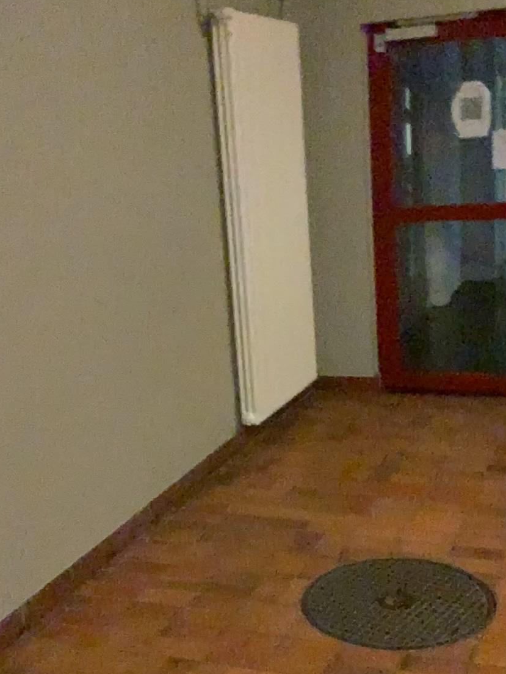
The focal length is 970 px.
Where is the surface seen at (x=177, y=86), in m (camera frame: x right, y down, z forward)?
(-0.34, -1.12, 4.40)

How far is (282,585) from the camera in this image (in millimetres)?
3472

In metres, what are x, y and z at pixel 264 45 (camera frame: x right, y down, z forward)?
(0.06, -1.48, 4.98)

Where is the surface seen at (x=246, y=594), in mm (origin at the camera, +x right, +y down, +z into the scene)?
(-25, 912, 3417)

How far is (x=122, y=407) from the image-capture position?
396cm

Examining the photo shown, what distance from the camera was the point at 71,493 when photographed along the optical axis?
11.9ft

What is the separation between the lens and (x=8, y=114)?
322 centimetres

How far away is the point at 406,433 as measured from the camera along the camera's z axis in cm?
494

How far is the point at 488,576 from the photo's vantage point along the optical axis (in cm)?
342

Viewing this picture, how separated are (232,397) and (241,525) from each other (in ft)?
3.23

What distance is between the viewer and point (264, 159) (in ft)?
16.2

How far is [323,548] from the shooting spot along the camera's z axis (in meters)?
3.76

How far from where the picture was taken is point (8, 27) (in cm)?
321

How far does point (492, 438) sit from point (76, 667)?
101 inches

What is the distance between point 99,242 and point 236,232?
1128 mm
